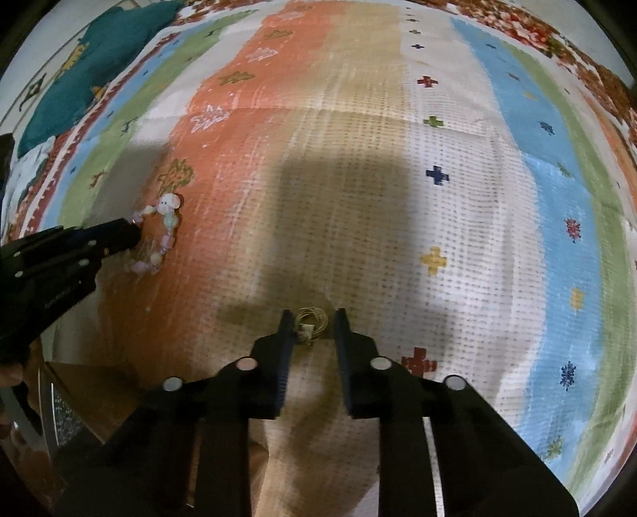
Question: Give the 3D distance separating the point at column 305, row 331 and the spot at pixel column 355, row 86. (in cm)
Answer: 19.9 cm.

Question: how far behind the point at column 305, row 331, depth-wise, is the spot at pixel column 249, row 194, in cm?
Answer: 2.7 cm.

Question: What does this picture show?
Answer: A black gripper is closing in on a small gold-coloured ring-like item on a striped, multicoloured cloth, with a beaded bracelet lying nearby.

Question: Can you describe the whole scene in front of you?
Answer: Your two black gripper fingers reach over a cloth with orange, cream, white, blue and green stripes, decorated with small crosses and snowflake-like shapes. A small gold-coloured ring-like item sits between the fingertips, and a bracelet of pale beads lies to the left. A dark teal cushion or folded fabric is at the top left, and another black gripper-like device reaches in from the left edge.

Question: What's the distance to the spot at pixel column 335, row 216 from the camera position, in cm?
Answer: 13.8 cm.

